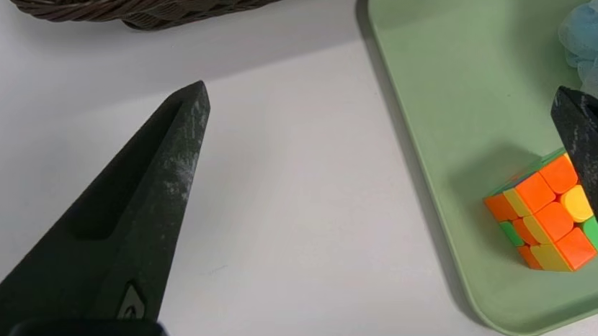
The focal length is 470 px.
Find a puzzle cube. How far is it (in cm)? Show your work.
Pixel: (540, 207)
Edge pixels: (522, 174), (583, 265)
Apparent span = sqrt((583 - 522)^2 + (265 - 174)^2) = 110 px
Physical span: about 5.8 cm
Distance = focal length * physical span / apparent span = 470 * 5.8 / 110 = 24.8 cm
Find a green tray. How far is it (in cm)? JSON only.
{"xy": [470, 9], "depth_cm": 35.9}
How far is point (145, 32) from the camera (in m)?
0.35
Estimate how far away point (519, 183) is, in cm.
26.8
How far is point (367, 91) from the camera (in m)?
0.34
